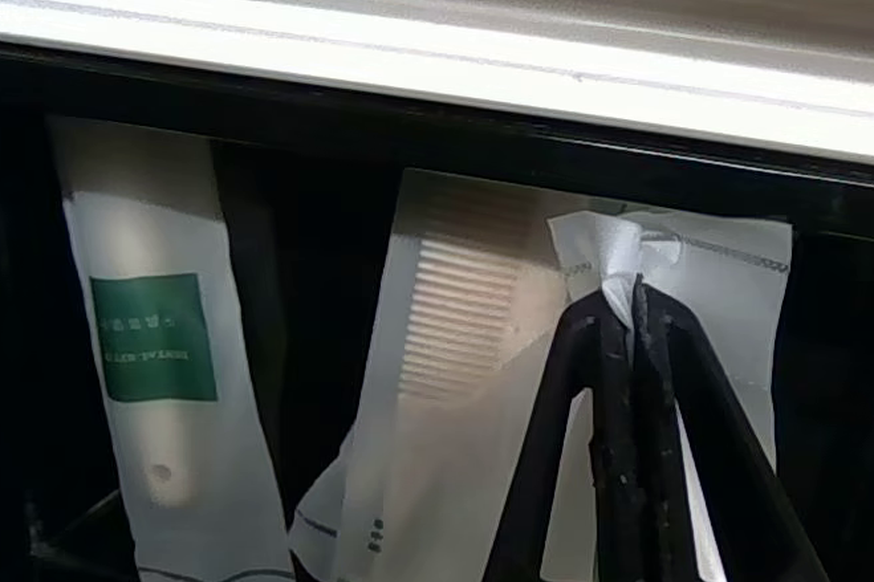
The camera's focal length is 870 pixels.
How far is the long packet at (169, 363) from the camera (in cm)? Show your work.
Real size ~ 3.2 cm
Endpoints: (101, 376), (244, 349)
Apparent size = sqrt((244 - 101)**2 + (376 - 349)**2) = 146 px
Depth = focal length * real size / apparent size = 870 * 3.2 / 146 = 19.1 cm
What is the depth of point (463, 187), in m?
0.146
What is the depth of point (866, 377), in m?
0.162
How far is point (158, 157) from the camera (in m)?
0.169
